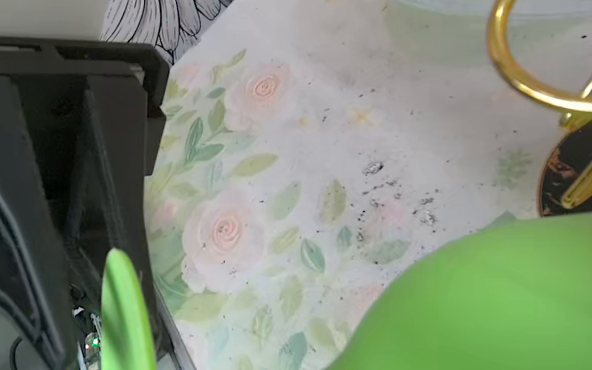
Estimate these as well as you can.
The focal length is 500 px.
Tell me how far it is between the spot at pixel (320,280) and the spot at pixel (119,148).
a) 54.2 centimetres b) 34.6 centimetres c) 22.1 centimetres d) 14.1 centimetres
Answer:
b)
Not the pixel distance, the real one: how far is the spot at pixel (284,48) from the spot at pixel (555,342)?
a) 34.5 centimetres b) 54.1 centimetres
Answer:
b)
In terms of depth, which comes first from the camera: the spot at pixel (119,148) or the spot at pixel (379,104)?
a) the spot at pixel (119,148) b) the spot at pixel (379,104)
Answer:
a)
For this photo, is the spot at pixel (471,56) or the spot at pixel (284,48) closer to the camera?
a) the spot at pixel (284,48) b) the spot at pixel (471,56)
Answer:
b)
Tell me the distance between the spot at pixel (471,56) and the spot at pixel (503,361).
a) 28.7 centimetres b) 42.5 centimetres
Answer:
b)
